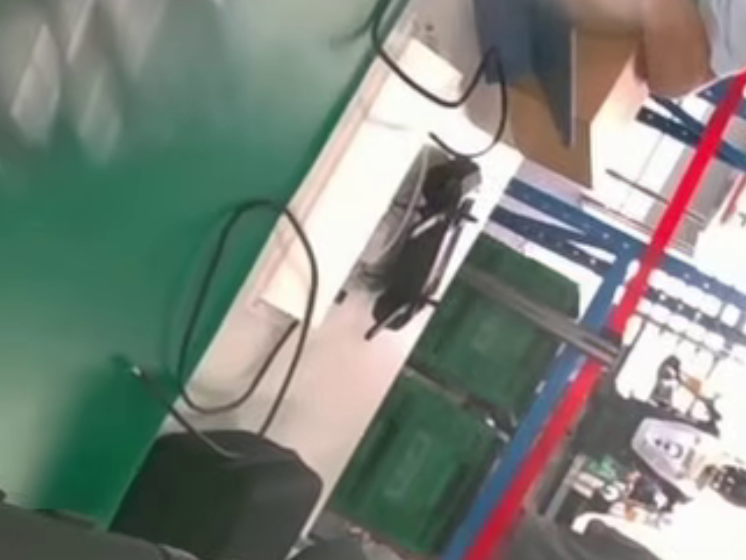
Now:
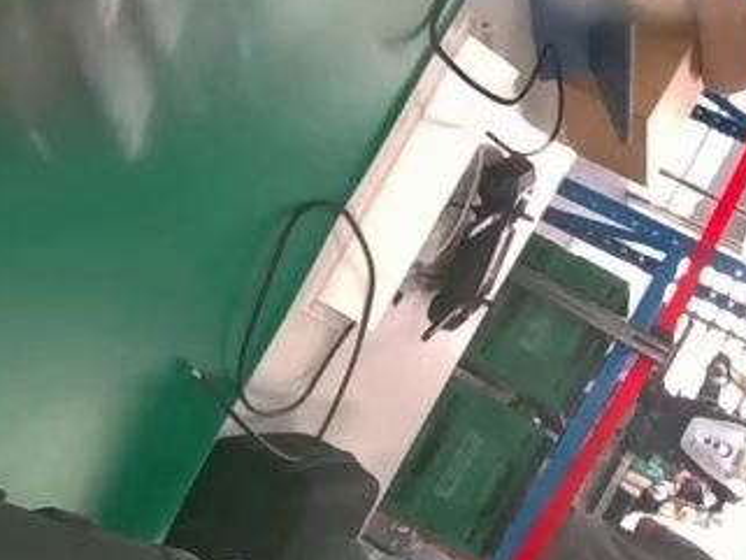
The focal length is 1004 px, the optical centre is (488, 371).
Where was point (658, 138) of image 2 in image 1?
[603, 142]
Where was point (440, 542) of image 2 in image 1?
[391, 543]
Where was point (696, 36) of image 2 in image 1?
[639, 41]
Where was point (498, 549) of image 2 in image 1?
[448, 550]
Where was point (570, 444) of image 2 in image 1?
[520, 445]
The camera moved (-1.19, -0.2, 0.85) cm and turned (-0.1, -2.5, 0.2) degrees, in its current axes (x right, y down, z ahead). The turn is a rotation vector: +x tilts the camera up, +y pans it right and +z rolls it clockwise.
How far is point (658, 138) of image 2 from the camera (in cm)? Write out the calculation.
In image 1: (603, 142)
Lens distortion: small
Without the rotation = (603, 142) rotated by (0.1, 2.5, -0.2) degrees = (647, 138)
Shift in x = 647 - 658 = -11 px
Pixels from centre = 647 - 488 = 159 px
Depth = (focal length × move right - pixels from centre × move ahead) / shift = (1004 × (-1.19) - 159 × 0.85) / (-11) = (-1194.76 - 135.15) / (-11) = -1329.91 / (-11) = 120.9 cm
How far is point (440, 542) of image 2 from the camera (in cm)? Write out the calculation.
In image 1: (391, 543)
Lens distortion: small
Without the rotation = (391, 543) rotated by (0.1, 2.5, -0.2) degrees = (436, 541)
Shift in x = 436 - 440 = -4 px, too small to triangulate
Depth ≈ 259.8 cm
